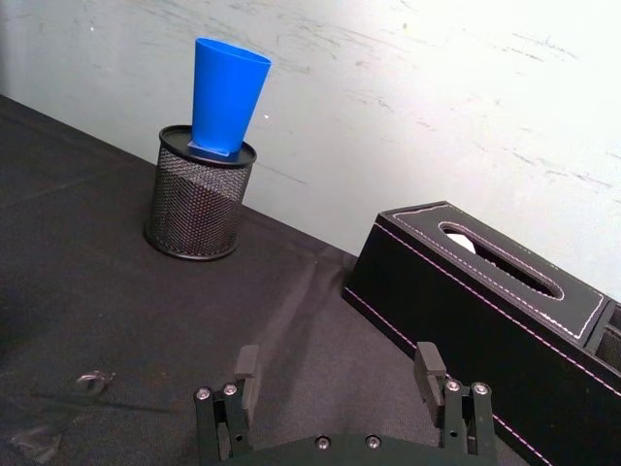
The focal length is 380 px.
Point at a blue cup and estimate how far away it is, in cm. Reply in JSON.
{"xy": [226, 96], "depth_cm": 30.3}
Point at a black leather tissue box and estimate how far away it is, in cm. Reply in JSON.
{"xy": [485, 282], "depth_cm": 27.6}
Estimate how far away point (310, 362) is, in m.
0.286
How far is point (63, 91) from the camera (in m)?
0.831
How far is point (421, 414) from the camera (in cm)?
27.6
